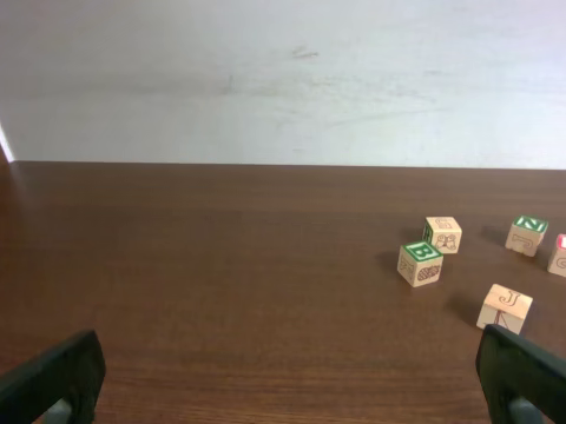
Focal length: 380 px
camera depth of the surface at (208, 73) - 23.2 inches.
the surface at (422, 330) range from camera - 12.7 inches.
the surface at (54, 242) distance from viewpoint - 18.2 inches.
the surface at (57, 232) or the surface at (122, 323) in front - The surface at (122, 323).
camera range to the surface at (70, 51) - 23.5 inches.
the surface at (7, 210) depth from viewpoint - 21.2 inches.
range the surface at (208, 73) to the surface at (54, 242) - 12.6 inches.
